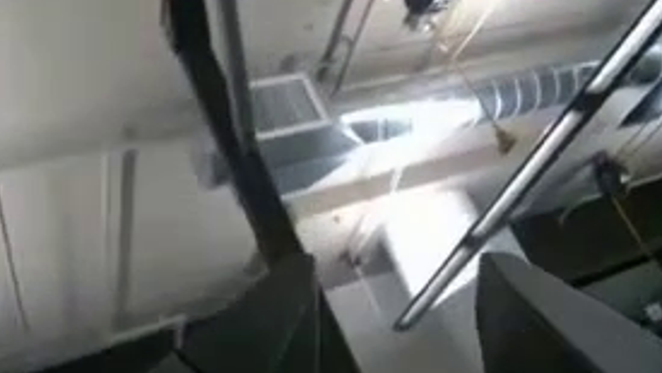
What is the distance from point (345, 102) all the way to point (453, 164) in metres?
1.229

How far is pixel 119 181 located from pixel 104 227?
0.382 meters

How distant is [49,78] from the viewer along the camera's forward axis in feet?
9.744

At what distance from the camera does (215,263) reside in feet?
15.584

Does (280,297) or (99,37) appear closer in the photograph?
(280,297)

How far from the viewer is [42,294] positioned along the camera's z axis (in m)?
4.327

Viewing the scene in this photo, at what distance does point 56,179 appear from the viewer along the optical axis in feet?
11.466

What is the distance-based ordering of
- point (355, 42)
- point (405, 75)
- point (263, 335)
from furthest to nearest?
point (405, 75), point (355, 42), point (263, 335)

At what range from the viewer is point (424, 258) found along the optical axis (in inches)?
201.27

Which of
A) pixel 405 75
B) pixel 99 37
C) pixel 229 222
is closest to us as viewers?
pixel 99 37

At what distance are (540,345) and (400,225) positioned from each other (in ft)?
16.297

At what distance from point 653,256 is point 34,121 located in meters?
4.918

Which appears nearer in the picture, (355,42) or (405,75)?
(355,42)

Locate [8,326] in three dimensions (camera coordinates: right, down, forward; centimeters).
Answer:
(-183.9, 79.3, 447.7)

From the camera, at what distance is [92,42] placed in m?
2.897

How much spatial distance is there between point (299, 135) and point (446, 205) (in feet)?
6.411

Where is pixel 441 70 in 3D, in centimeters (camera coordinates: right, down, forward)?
(54.6, -57.2, 382.9)

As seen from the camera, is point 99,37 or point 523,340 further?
point 99,37

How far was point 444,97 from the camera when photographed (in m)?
3.609

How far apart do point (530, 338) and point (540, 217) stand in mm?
6412

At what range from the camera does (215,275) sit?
490.7 cm

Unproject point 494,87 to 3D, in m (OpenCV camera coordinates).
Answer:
(0.781, -0.473, 3.699)

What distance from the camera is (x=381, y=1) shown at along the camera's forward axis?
3.274 meters
